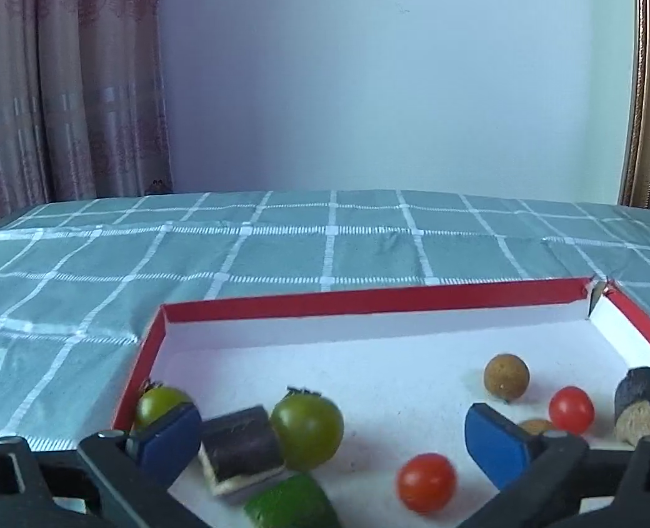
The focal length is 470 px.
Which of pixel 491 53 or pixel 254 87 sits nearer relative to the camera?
pixel 491 53

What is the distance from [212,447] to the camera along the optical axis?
178mm

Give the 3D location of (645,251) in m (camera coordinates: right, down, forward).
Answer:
(0.386, -0.022, 0.466)

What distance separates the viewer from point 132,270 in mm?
413

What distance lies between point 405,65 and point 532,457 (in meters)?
1.089

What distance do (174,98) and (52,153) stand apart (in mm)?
441

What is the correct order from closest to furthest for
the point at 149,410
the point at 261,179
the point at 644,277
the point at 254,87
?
the point at 149,410
the point at 644,277
the point at 254,87
the point at 261,179

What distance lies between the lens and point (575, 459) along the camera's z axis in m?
0.078

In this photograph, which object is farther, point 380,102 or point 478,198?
point 380,102

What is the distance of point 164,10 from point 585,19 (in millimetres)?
1104

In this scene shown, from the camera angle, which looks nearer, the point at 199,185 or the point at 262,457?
the point at 262,457

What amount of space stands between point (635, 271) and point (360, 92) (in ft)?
2.762

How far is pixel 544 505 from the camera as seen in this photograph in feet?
0.212

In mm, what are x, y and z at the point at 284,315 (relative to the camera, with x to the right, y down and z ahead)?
(-26, 33, 296)

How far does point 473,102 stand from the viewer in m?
1.023

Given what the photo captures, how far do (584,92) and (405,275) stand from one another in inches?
33.76

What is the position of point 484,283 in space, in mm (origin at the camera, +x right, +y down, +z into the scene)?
(109, 13, 308)

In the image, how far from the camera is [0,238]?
1.648ft

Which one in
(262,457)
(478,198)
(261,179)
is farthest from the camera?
(261,179)

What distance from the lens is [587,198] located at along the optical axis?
101.0 cm

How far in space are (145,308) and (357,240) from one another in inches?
8.79

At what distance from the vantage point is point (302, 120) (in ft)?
3.836

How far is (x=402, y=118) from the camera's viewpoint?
109.3 centimetres
